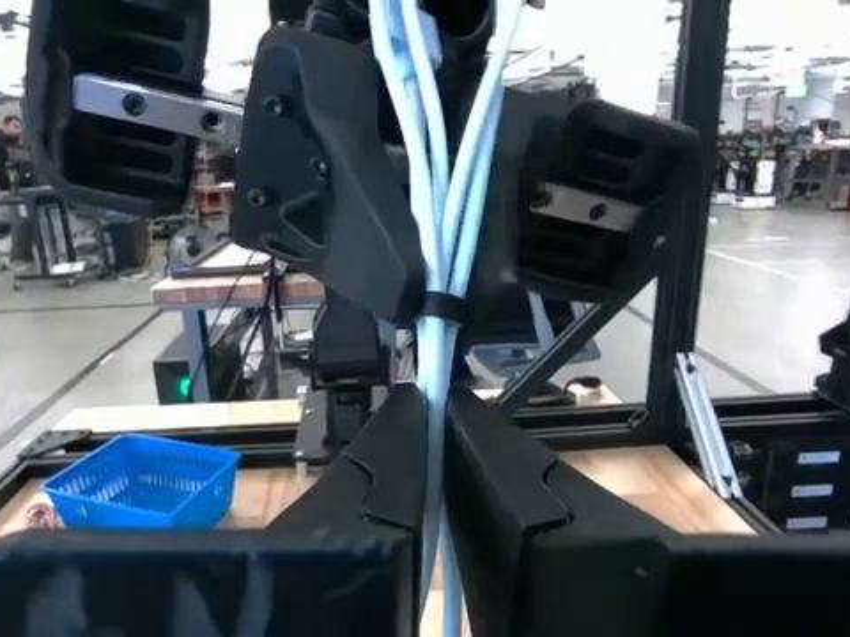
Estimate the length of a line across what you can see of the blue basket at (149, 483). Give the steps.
Real size ≈ 17.3 cm
Edge pixels: (46, 481), (234, 481)
Size in pixels = 234 - 46 = 188 px
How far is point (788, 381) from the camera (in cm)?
261.0
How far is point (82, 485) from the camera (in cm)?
56.4
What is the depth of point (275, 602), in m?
0.036
